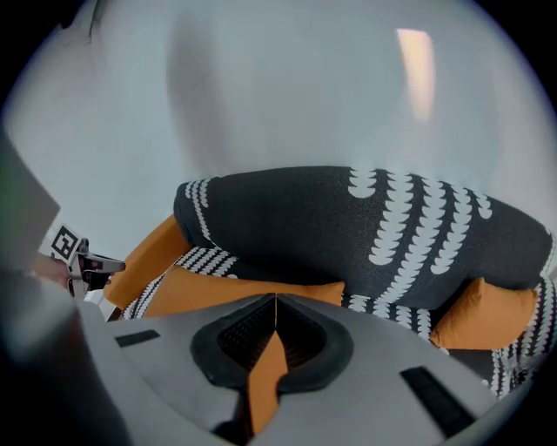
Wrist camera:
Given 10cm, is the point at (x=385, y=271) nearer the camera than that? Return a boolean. false
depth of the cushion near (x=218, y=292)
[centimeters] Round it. 26cm
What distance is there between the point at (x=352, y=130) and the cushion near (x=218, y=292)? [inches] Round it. 16in
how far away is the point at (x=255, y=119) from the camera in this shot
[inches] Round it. 9in
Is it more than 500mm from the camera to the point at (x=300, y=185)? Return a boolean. false
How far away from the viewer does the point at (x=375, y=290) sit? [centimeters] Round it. 23cm
